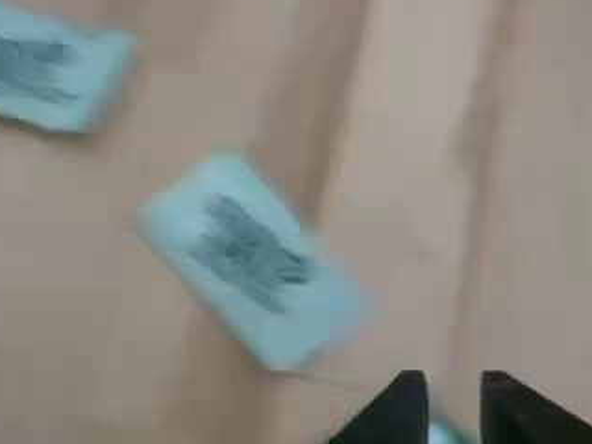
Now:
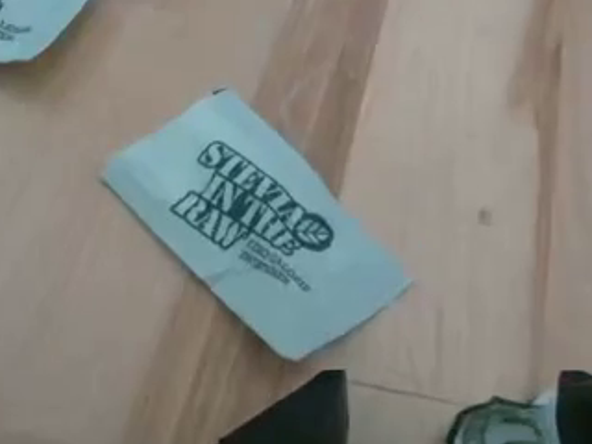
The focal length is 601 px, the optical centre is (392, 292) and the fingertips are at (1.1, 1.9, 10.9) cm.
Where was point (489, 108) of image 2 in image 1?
[435, 165]
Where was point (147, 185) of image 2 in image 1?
[169, 231]
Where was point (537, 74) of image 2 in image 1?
[477, 133]
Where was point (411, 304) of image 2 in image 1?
[365, 326]
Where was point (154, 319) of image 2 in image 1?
[178, 336]
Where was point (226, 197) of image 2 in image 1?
[227, 241]
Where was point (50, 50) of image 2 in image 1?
[97, 117]
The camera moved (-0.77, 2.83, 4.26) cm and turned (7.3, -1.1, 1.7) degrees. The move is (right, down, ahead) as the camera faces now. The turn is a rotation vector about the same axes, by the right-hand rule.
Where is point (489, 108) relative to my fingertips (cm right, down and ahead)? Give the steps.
Same point in image 1: (435, 165)
Lens distortion: small
Without the rotation = (435, 165) rotated by (-7.3, 1.1, -1.7) degrees = (443, 242)
Parallax in y = 242 - 108 = 134 px
Pixels from centre = 242 - 292 = -50 px
Depth = (focal length · move down - pixels from centre · move ahead) / parallax = (601 · 2.83 - (-50) · 4.26) / 134 = (1700.83 - (-213)) / 134 = 1913.83 / 134 = 14.3 cm
Right of the camera = (x - centre x) · depth / focal length = (489 - 392) · 14.3 / 601 = 2.3 cm
Down from the camera = (y - centre y) · depth / focal length = (108 - 292) · 14.3 / 601 = -4.4 cm
Offset = (right, down, depth) - fingertips = (2.3, -4.4, 14.3) - (1.1, 1.9, 10.9) = (1.2, -6.3, 3.4) cm
Between the fingers? no
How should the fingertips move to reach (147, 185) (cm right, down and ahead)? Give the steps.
Same point in image 1: (169, 231)
Lens distortion: small
Without the rotation = (169, 231) rotated by (-7.3, 1.1, -1.7) degrees = (182, 314)
Parallax in y = 314 - 185 = 129 px
Pixels from centre = 314 - 292 = 22 px
Depth = (focal length · move down - pixels from centre · move ahead) / parallax = (601 · 2.83 - 22 · 4.26) / 129 = (1700.83 - 93.72) / 129 = 1607.11 / 129 = 12.5 cm
Right of the camera = (x - centre x) · depth / focal length = (147 - 392) · 12.5 / 601 = -5.1 cm
Down from the camera = (y - centre y) · depth / focal length = (185 - 292) · 12.5 / 601 = -2.2 cm
Offset = (right, down, depth) - fingertips = (-5.1, -2.2, 12.5) - (1.1, 1.9, 10.9) = (-6.2, -4.1, 1.6) cm
Between the fingers? no
